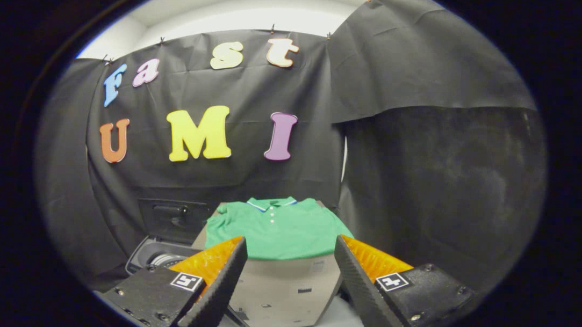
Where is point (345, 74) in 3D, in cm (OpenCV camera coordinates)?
(25.3, -48.4, 68.1)

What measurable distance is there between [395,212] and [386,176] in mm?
171

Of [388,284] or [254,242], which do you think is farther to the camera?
[254,242]

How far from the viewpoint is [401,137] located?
504 millimetres

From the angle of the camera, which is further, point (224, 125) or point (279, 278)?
point (224, 125)

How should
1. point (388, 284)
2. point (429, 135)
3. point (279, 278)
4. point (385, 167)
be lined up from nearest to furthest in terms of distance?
point (388, 284), point (279, 278), point (429, 135), point (385, 167)

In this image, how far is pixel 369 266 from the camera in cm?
8.5

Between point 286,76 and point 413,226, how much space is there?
3.288ft

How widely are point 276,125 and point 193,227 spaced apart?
0.679 m

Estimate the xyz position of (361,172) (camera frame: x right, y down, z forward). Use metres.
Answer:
(0.340, 0.045, 0.791)

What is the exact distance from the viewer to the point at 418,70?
288 millimetres

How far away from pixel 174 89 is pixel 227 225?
0.870 metres

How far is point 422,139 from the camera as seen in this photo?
412 mm

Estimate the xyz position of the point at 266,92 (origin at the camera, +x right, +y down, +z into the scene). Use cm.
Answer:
(-13.1, -43.1, 83.9)

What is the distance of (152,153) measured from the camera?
2.432 feet

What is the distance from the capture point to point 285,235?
0.374 metres

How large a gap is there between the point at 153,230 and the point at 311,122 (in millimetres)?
1019

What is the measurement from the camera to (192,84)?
2.378 feet

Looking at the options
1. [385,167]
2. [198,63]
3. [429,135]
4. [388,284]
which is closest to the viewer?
[388,284]

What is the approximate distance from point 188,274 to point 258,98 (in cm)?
90.6

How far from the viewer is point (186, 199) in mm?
835

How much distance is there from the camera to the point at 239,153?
2.849 feet

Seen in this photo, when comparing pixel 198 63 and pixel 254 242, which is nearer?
pixel 254 242
